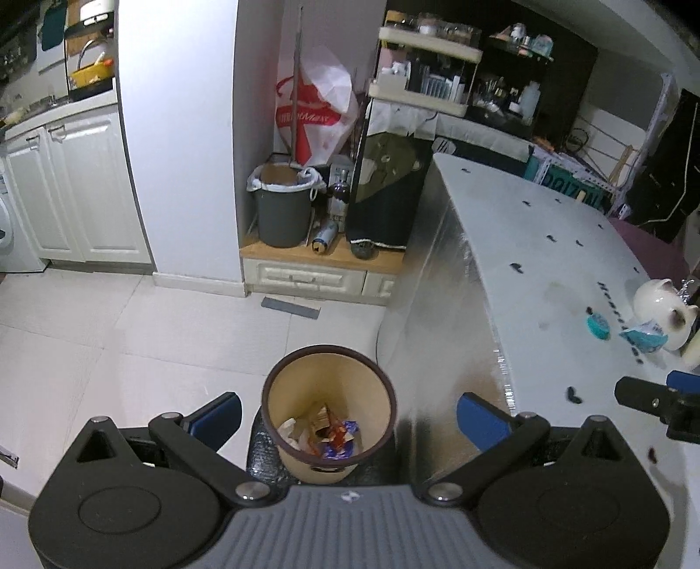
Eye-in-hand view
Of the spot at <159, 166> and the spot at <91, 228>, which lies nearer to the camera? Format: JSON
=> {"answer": "spot at <159, 166>"}
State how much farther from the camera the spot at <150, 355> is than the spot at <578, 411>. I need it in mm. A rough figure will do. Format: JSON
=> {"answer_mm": 772}
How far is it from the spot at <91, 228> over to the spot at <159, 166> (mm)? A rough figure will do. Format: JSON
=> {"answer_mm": 574}
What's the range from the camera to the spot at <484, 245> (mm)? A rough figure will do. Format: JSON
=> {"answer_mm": 550}
